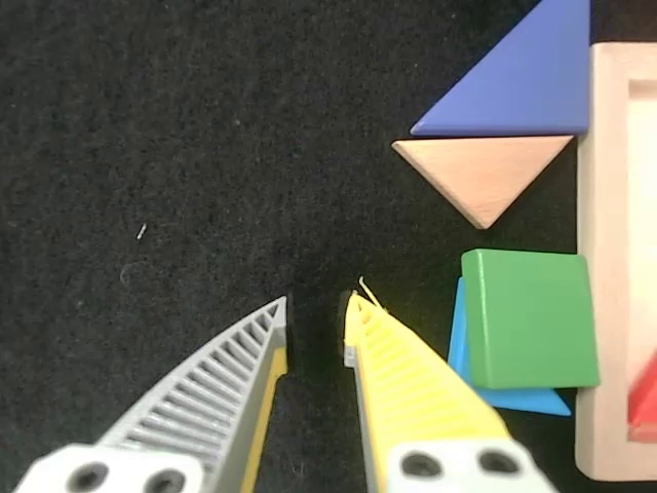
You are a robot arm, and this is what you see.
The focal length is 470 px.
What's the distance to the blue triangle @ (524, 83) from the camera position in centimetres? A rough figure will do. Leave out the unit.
13
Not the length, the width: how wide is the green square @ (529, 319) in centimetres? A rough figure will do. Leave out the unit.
3
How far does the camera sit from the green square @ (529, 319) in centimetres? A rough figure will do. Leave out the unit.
12
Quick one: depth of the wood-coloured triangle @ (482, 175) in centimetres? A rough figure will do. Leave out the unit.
13
